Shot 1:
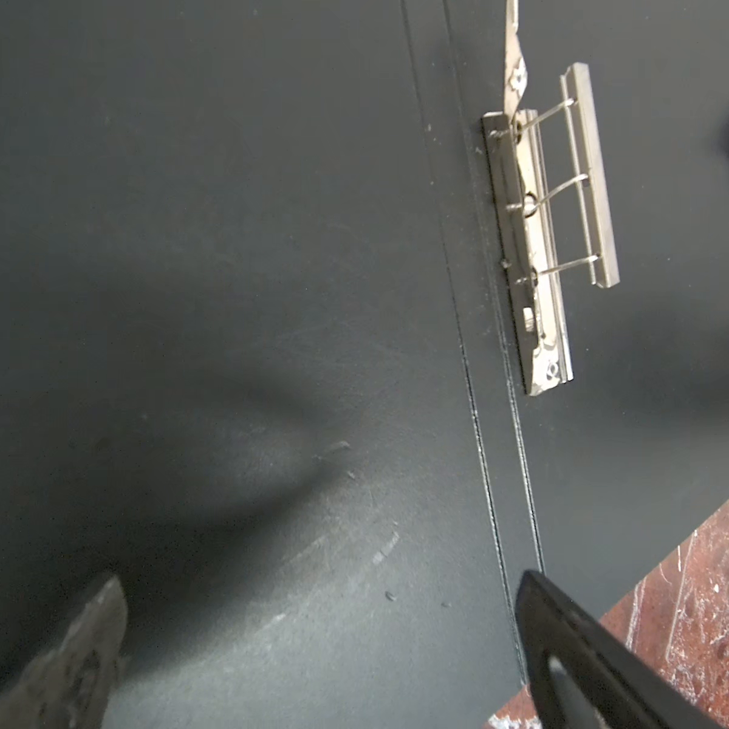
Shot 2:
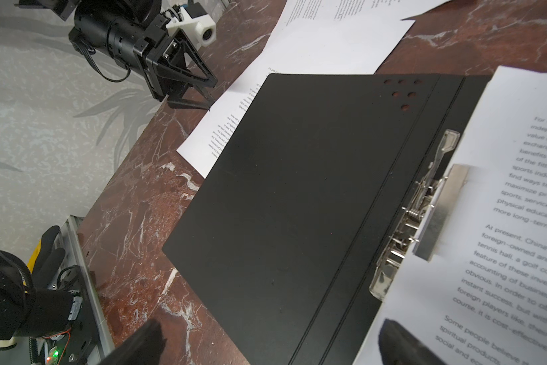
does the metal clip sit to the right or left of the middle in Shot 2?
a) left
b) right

b

